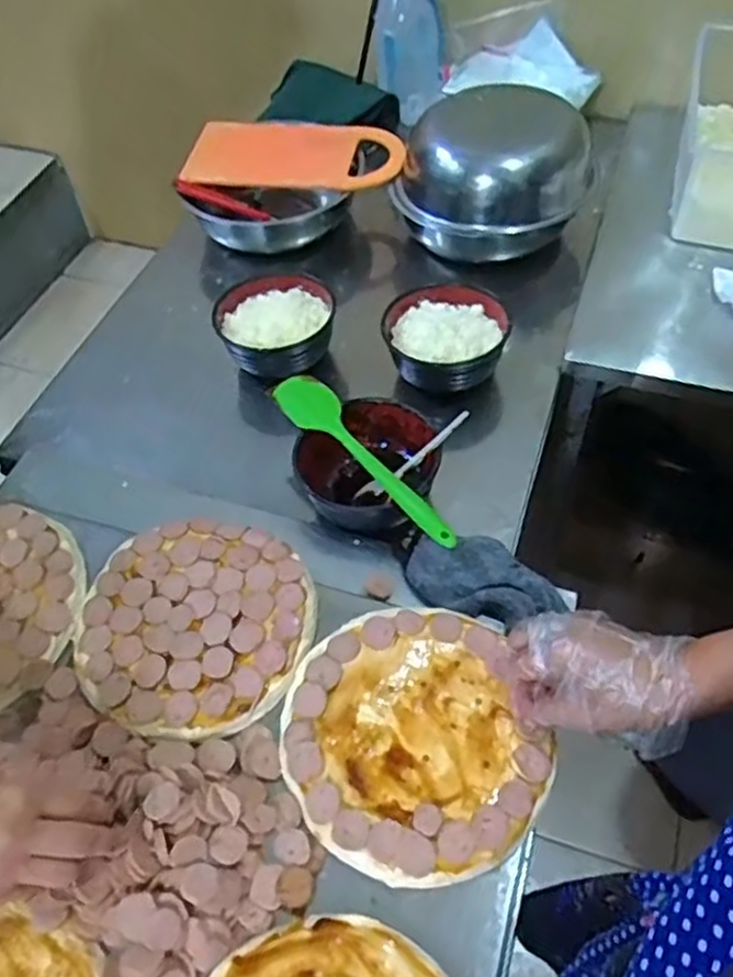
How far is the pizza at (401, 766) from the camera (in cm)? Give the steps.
Edges: (421, 607), (421, 889)
Physical size ≈ 21.0 cm
Size in pixels = 889 − 607 = 282 px
Focal length ≈ 750 px
Depth = focal length × physical size / size in pixels = 750 × 21.0 / 282 = 55.9 cm
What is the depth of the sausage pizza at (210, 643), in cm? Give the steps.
Edges: (77, 632), (315, 632)
Physical size ≈ 20.0 cm
Size in pixels = 315 − 77 = 238 px
Depth = focal length × physical size / size in pixels = 750 × 20.0 / 238 = 63.0 cm
